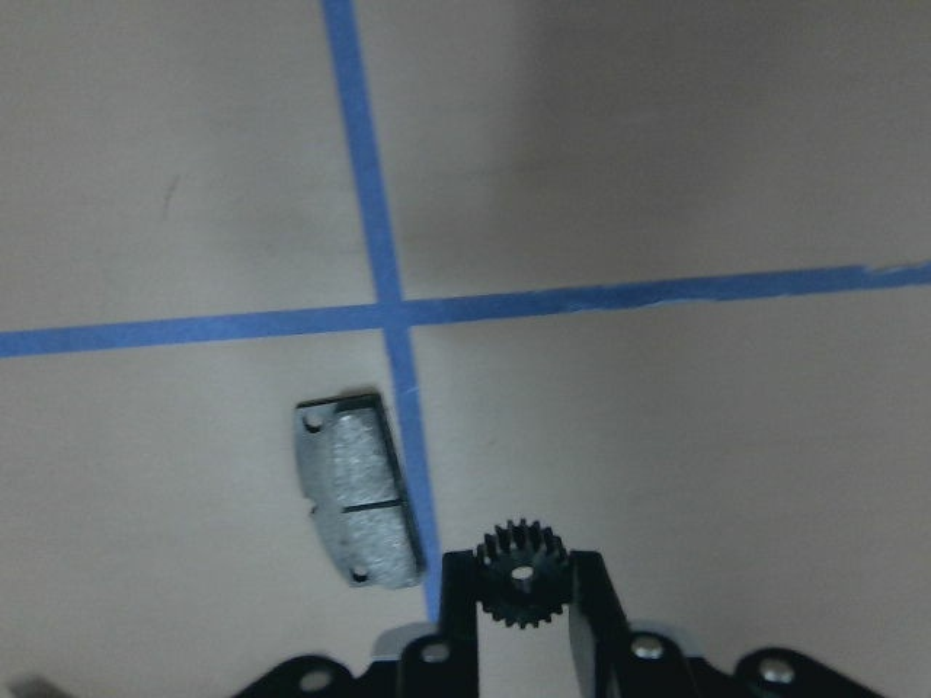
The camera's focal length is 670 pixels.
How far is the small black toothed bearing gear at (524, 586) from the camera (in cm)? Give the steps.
Real span: about 2.3 cm
Endpoints: (522, 519), (526, 624)
Span in pixels = sqrt((526 - 522)^2 + (624 - 519)^2) = 105 px
Distance from the camera = focal length * real span / span in pixels = 670 * 2.3 / 105 = 14.7 cm
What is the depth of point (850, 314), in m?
0.26
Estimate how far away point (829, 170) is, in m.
0.24
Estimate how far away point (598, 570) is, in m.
0.15
